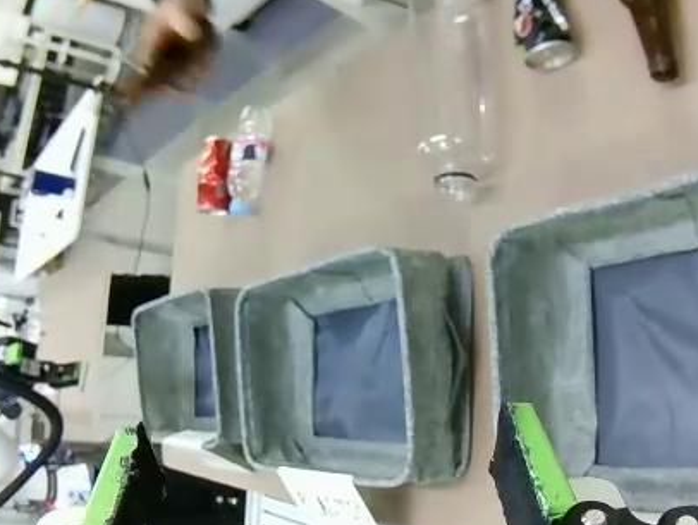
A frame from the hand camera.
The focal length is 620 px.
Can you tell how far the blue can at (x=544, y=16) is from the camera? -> roughly 53.3 cm
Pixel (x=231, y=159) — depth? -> roughly 100.8 cm
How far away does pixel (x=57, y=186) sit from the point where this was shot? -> roughly 212.9 cm
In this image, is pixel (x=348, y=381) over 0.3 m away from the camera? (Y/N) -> Y
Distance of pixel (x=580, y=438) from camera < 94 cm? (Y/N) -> Y
